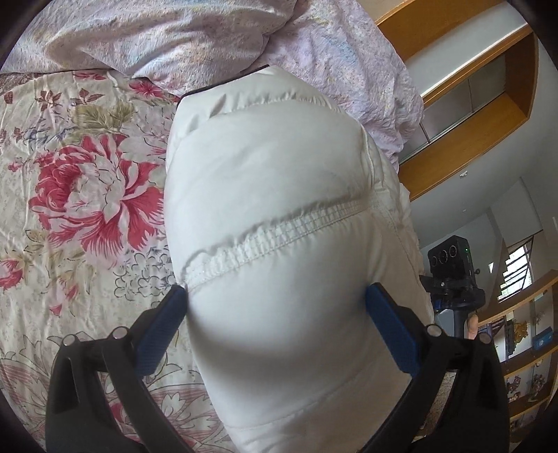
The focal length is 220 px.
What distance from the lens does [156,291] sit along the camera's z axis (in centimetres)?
12.7

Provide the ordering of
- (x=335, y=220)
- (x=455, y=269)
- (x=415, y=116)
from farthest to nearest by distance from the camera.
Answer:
(x=415, y=116)
(x=455, y=269)
(x=335, y=220)

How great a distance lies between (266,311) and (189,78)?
0.271 m

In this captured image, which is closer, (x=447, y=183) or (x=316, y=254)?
(x=316, y=254)

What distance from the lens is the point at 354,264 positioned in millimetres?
104

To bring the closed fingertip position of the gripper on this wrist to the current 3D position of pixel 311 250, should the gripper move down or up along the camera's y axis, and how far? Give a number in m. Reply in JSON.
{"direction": "up", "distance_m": 0.024}

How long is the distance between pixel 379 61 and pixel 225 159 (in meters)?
0.427

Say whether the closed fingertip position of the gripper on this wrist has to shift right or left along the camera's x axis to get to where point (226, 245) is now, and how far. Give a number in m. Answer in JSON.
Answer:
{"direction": "left", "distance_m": 0.023}

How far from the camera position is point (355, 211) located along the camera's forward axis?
11.4 centimetres

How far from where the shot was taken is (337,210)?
108 mm

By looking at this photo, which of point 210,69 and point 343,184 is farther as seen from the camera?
point 210,69

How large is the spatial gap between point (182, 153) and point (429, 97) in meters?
0.842

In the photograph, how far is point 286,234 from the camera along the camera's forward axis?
9.6 cm

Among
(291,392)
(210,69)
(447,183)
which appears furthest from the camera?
(447,183)

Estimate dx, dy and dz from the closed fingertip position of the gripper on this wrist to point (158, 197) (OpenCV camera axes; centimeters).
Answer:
(-10.0, -6.0, 2.7)

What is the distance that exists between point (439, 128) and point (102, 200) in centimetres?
180.1

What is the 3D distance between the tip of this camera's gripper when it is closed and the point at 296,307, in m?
0.042

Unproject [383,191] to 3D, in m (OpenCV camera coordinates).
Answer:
(0.074, -0.026, 0.137)

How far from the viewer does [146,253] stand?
13.3 centimetres

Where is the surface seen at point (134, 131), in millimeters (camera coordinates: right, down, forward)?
(-142, -95, 162)

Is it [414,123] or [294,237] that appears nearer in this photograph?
[294,237]

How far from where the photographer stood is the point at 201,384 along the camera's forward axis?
11.0 centimetres

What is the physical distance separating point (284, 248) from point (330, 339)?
0.049 m

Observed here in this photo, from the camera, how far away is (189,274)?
101 mm

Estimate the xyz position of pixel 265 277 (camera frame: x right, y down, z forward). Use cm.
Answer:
(-0.5, 2.1, 9.1)

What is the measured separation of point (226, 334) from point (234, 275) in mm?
28

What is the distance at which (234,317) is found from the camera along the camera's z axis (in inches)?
3.49
